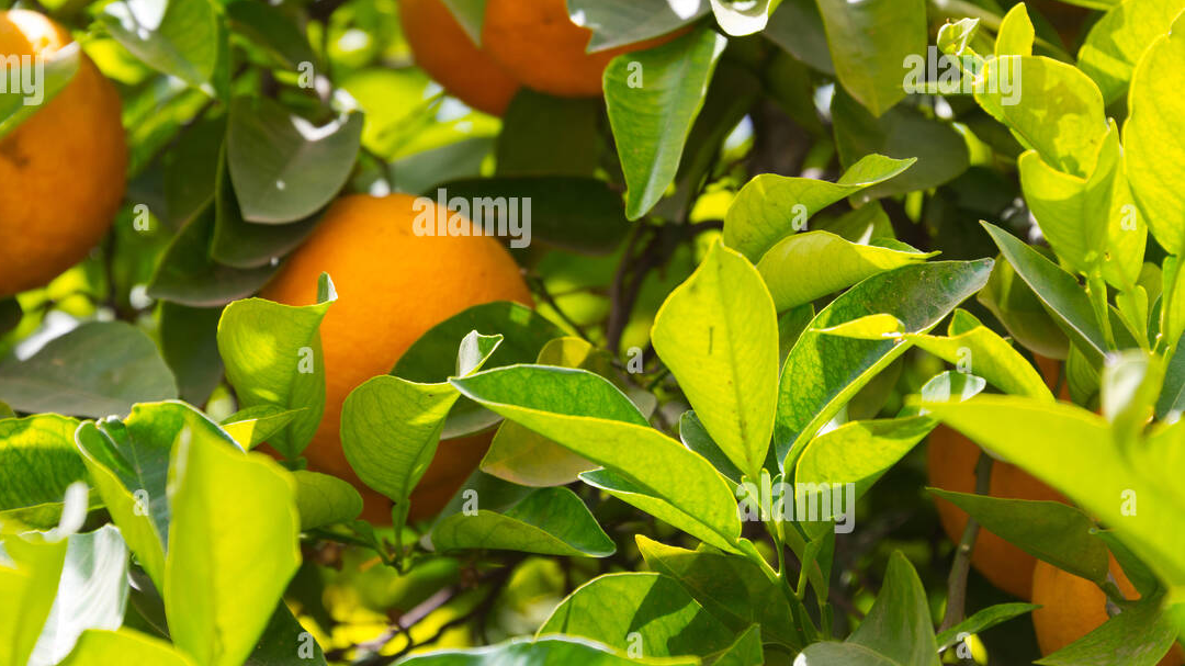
The width across the orange fruit at (390, 319) works out to 7 cm.
In this image, the depth of the fruit stem at (966, 553) is roughly 45 cm.
